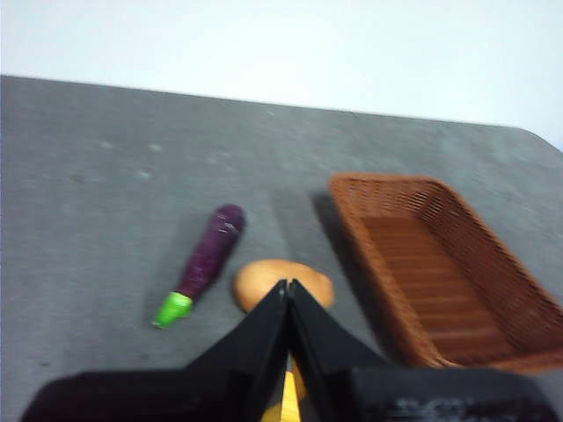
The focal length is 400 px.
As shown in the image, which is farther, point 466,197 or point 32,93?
point 466,197

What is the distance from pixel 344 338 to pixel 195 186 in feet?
1.543

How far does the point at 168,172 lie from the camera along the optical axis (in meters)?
0.546

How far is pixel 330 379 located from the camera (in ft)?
0.230

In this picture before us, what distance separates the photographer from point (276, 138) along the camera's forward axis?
70.0 centimetres

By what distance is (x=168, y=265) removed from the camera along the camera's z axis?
0.419 m

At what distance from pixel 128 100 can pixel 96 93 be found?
2.02 inches

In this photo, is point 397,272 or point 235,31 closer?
point 397,272

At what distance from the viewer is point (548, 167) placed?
91.3 centimetres

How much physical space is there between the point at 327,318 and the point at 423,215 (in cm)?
52.8

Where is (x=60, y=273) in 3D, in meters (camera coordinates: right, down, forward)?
(-0.215, 0.059, 0.378)

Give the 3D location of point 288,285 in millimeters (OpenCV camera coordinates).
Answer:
(0, 23, 123)

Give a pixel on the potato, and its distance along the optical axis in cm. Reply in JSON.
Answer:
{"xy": [259, 280], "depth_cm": 36.3}

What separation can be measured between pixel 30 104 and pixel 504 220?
2.512 feet

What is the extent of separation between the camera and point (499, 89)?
962mm

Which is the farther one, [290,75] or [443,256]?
[290,75]

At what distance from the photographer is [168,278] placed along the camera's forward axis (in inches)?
15.98

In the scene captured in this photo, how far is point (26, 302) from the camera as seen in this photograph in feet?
1.139

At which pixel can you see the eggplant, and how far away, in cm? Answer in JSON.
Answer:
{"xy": [203, 261], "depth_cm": 38.7}
